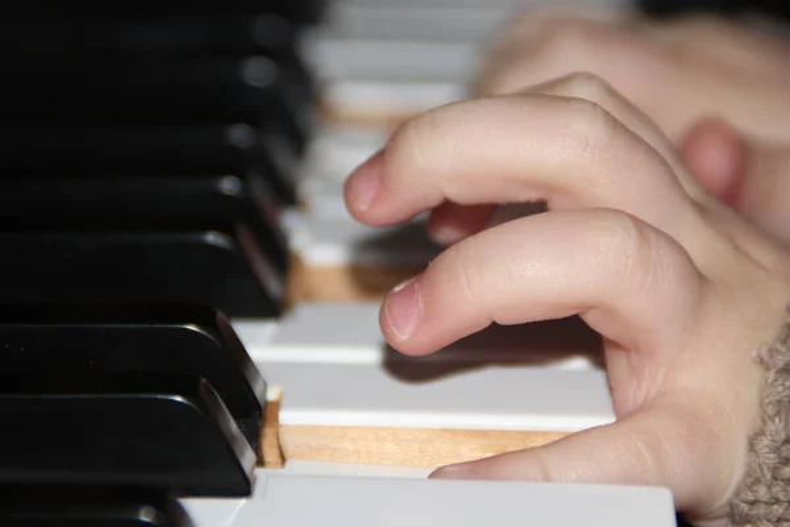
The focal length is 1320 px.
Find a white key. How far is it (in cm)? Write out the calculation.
Location: (386, 393)
Endpoints: (252, 356), (610, 401)
Span in the image = sqrt((610 - 252)^2 + (401 - 356)^2) = 361 px
True span: about 5.0 cm
Distance from the camera = focal length * true span / span in the image = 1320 * 5.0 / 361 = 18.3 cm
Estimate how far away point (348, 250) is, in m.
0.22
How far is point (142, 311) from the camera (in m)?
0.18
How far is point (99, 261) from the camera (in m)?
0.20
